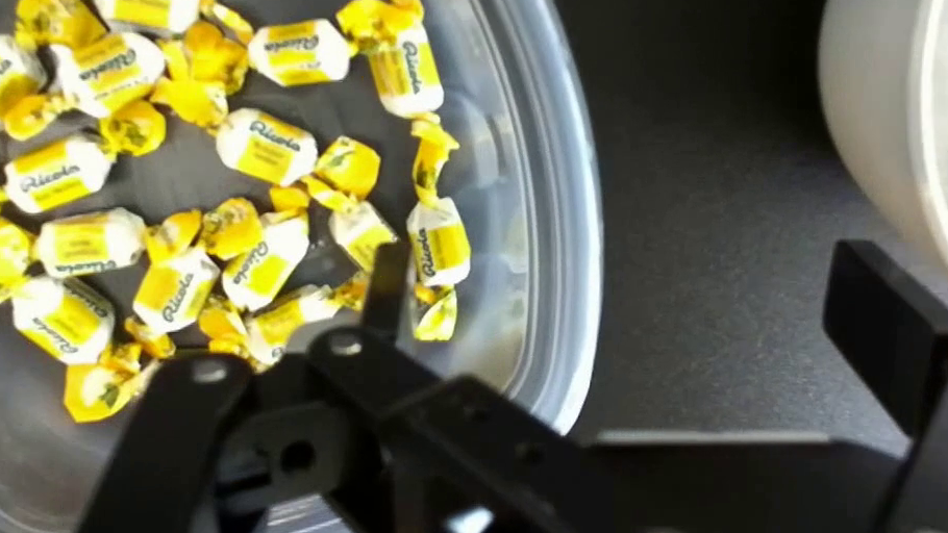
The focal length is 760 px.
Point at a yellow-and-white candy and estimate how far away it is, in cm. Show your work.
Position in the image: (89, 244)
Opposite edges: (86, 214), (97, 272)
Size in pixels = √((97 − 86)² + (272 − 214)²) = 59 px
Real size ≈ 1.5 cm
Depth = focal length × real size ÷ size in pixels = 760 × 1.5 ÷ 59 = 19.3 cm
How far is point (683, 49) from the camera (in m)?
0.240
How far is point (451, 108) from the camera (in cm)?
21.9
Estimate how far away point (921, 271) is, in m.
0.267
